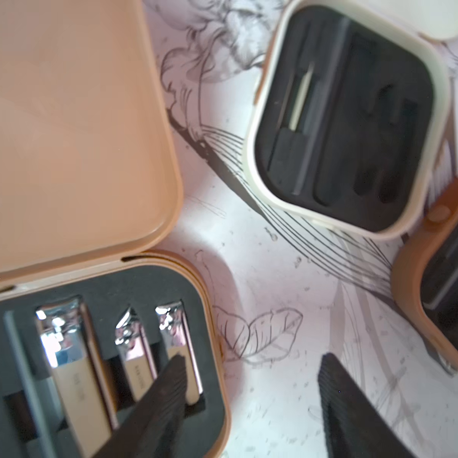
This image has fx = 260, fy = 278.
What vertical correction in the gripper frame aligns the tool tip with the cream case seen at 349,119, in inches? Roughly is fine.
up by 3in
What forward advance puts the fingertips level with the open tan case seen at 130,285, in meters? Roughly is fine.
0.03m
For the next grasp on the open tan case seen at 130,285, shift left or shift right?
left
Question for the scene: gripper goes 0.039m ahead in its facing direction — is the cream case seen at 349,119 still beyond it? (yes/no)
yes
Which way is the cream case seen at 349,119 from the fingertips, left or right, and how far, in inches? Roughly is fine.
right by 2in
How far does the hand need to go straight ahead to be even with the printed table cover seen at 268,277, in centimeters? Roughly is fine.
6cm
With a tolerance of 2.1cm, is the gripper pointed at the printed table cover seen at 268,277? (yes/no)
yes
